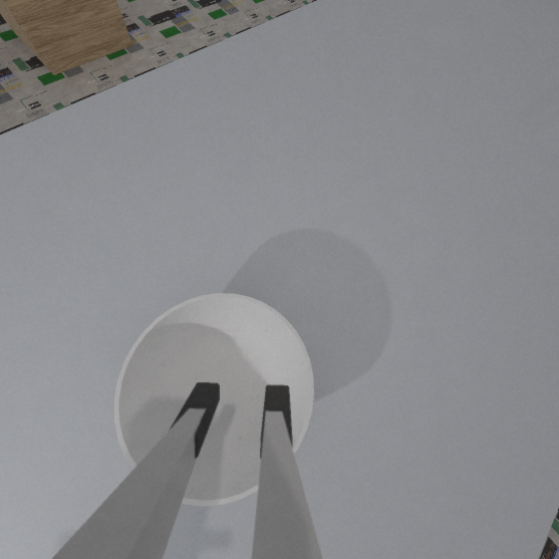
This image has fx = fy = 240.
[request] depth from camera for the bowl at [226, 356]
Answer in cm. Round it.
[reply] 22
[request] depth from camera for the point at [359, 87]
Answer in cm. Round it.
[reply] 35
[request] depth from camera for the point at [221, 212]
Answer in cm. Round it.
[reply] 26
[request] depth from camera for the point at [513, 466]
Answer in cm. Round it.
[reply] 23
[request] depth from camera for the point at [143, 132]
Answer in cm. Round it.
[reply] 27
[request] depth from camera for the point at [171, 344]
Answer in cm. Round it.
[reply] 20
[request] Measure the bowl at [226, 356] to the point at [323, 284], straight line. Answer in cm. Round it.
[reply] 12
